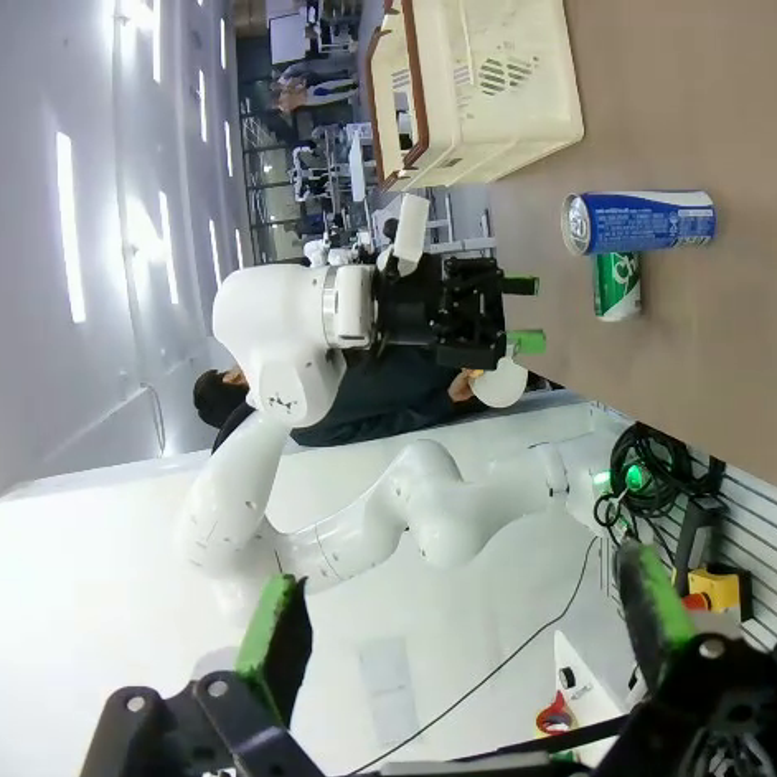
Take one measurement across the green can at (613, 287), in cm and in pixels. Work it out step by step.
Actual size ≈ 5.1 cm
Endpoints: (594, 287), (640, 287)
Size in the image = 640 - 594 = 46 px
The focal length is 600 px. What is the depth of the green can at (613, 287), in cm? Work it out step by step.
Depth = focal length · actual size / size in the image = 600 · 5.1 / 46 = 66.5 cm
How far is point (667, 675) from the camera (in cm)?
9.3
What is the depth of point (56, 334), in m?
2.545
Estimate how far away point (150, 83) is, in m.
3.867
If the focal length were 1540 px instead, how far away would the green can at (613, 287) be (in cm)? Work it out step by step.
Depth = focal length · actual size / size in the image = 1540 · 5.1 / 46 = 170.7 cm
